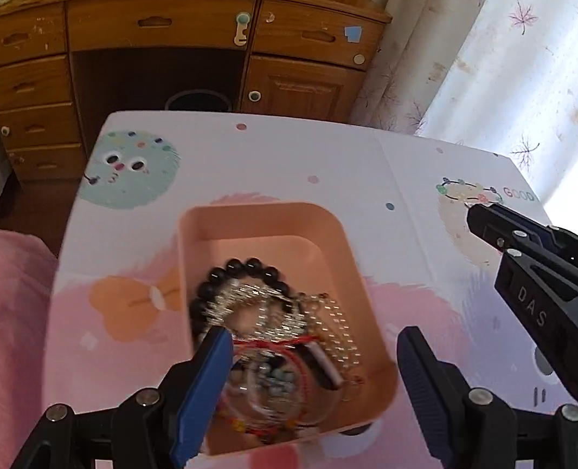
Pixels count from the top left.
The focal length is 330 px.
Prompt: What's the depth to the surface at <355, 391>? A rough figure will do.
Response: 23 centimeters.

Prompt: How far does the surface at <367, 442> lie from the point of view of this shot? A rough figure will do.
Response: 21 centimeters.

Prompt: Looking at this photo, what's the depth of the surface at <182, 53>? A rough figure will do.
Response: 76 centimeters.

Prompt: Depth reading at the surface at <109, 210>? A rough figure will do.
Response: 28 centimeters.

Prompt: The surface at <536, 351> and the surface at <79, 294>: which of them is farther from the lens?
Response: The surface at <536, 351>.

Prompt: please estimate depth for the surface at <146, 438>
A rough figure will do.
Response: 6 centimeters.

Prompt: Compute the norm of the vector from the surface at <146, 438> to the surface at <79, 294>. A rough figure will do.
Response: 22 centimeters.

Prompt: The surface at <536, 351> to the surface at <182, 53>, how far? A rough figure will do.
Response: 97 centimeters.

